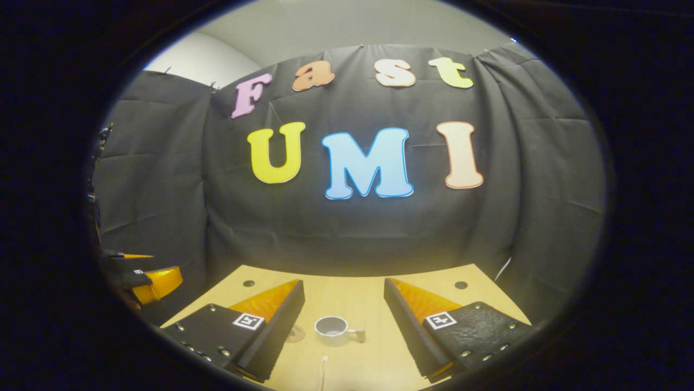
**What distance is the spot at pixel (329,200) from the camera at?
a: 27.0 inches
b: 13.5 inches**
a

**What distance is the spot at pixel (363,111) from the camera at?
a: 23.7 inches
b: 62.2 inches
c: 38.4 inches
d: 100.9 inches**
a

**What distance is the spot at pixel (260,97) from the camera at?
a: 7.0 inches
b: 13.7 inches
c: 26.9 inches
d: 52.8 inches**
c

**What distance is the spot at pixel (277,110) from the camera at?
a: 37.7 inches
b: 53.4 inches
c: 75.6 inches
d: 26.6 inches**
d

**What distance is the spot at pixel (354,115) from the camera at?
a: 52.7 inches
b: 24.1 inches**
b

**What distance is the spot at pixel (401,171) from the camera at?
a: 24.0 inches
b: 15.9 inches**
a

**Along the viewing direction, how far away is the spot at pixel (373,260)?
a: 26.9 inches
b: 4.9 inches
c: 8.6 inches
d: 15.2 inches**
a

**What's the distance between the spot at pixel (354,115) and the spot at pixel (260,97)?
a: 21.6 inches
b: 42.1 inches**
a

